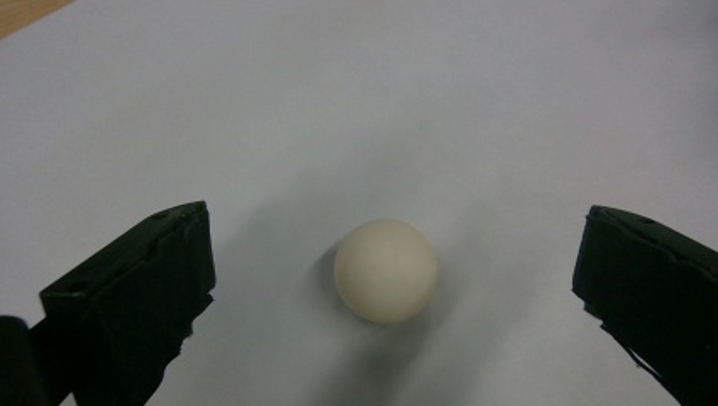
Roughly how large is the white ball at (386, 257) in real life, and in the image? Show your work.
Real size: about 3.9 cm
Edges: (386, 219), (386, 323)
Apparent size = 323 - 219 = 104 px
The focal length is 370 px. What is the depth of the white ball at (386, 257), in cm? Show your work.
Depth = focal length * real size / apparent size = 370 * 3.9 / 104 = 13.9 cm
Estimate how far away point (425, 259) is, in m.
0.136
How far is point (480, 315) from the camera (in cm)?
15.6
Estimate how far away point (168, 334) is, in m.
0.071
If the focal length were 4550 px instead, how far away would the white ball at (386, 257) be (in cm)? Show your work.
Depth = focal length * real size / apparent size = 4550 * 3.9 / 104 = 170.6 cm
